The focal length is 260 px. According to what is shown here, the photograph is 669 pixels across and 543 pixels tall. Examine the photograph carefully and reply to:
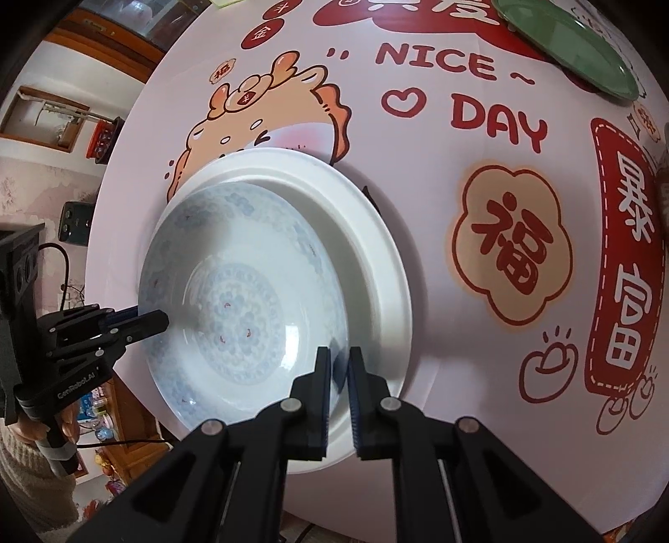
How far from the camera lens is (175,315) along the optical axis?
0.587 ft

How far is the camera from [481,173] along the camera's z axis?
0.393 feet

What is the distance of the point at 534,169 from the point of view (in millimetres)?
108

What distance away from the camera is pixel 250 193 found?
0.13m

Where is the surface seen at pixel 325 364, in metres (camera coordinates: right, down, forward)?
(-0.004, 0.032, 0.103)

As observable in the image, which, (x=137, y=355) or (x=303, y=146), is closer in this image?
(x=303, y=146)

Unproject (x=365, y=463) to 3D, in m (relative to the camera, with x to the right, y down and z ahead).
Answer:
(0.020, 0.118, 0.142)

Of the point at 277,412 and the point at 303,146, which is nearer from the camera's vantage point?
the point at 277,412

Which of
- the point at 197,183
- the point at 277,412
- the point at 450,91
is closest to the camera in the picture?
the point at 277,412

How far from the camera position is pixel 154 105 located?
235 millimetres

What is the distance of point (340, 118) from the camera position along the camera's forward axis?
0.15m

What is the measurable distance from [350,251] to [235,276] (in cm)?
8.4

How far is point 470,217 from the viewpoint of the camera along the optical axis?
12.3 cm

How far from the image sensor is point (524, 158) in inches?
4.31

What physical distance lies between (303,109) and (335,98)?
0.03 meters

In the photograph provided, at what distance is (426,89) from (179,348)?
0.890 feet

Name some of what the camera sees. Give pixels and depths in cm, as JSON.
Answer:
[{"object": "bowl", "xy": [247, 308], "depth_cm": 15.8}, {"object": "plate", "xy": [376, 250], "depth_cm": 11.9}]

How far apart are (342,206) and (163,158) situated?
0.23 m
